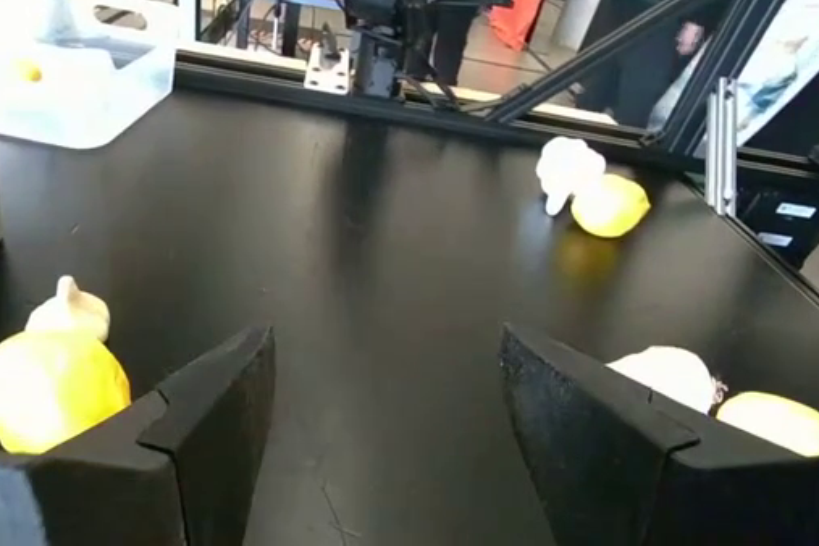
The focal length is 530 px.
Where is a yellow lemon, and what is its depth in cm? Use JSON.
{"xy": [609, 204], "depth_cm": 42.4}
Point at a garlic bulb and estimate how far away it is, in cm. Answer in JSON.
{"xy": [667, 369], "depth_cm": 27.1}
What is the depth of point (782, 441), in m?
0.231
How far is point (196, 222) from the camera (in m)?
0.363
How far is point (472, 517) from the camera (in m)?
0.219
